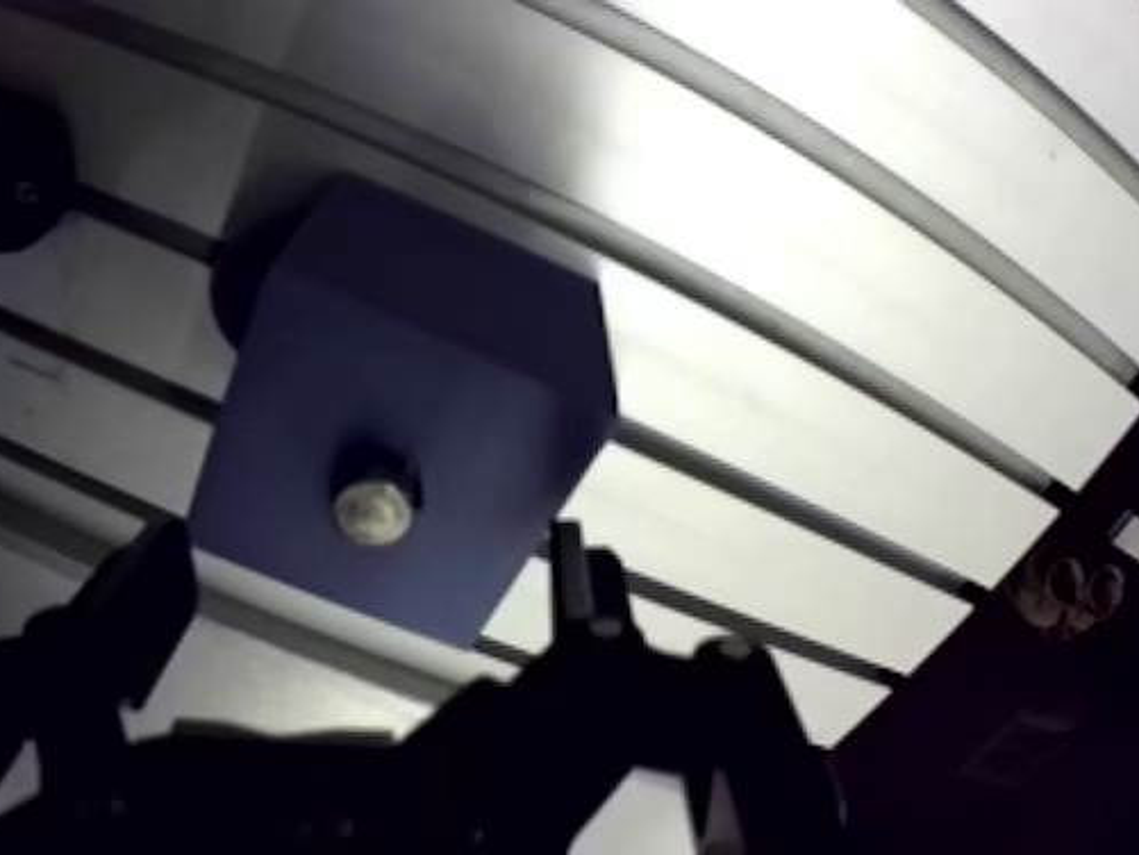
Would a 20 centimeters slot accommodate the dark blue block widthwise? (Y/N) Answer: Y
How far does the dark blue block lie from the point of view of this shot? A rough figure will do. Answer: The photo places the dark blue block at a depth of 17 centimeters.
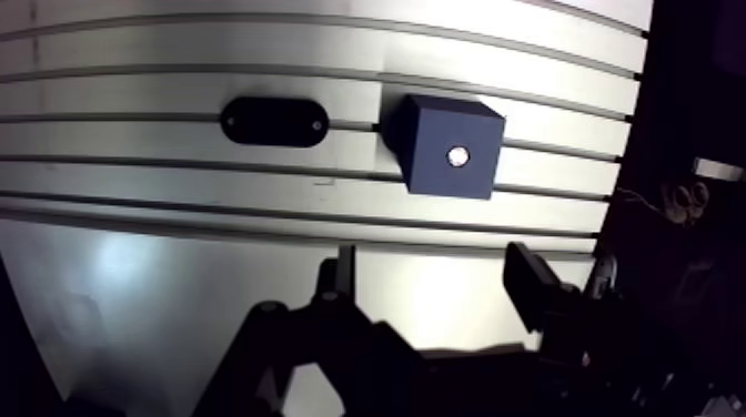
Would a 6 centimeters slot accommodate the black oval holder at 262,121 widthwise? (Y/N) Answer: Y
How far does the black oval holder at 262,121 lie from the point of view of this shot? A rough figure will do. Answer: The photo places the black oval holder at 262,121 at a depth of 38 centimeters.
